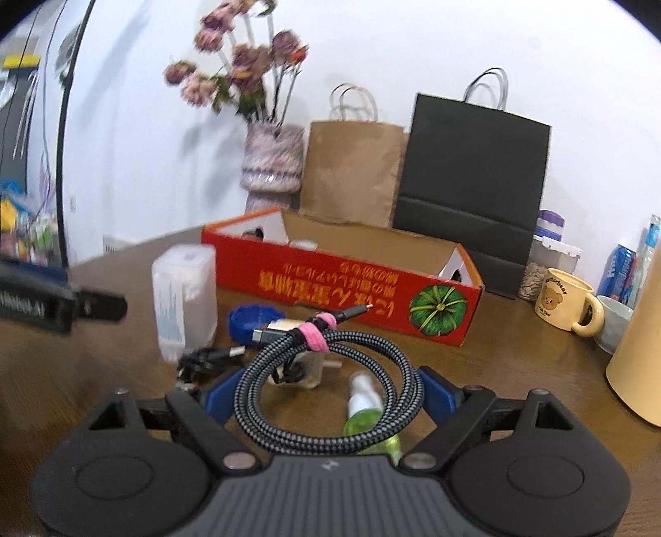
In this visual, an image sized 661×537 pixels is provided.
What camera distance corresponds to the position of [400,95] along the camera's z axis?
0.532 metres

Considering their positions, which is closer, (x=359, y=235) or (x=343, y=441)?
(x=343, y=441)

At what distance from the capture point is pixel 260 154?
55.6 cm

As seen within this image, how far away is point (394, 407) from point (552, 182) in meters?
0.632

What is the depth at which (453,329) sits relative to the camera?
303 millimetres

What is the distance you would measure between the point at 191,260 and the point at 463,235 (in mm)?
439

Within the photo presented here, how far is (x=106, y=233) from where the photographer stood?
1.040m

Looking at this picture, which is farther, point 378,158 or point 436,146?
point 378,158

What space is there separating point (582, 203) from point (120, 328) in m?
0.806

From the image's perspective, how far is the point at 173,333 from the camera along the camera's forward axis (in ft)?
0.692

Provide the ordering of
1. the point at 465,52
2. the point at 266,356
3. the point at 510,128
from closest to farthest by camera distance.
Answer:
the point at 266,356, the point at 510,128, the point at 465,52

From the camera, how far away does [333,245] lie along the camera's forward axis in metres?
0.544

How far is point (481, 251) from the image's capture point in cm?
48.5

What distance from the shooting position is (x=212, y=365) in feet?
0.685

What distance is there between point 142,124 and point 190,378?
41.06 inches

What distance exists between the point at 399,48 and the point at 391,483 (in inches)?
28.86

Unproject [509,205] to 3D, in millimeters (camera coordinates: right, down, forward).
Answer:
(300, -158, 440)

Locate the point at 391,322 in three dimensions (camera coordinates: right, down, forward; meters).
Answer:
(0.063, 0.025, 0.321)

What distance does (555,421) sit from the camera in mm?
68

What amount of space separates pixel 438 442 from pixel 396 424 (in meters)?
0.044

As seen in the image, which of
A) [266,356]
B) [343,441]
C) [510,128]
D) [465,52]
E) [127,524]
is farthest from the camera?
[465,52]

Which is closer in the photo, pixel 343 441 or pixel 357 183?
pixel 343 441

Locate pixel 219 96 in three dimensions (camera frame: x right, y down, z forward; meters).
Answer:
(-0.234, -0.421, 0.509)
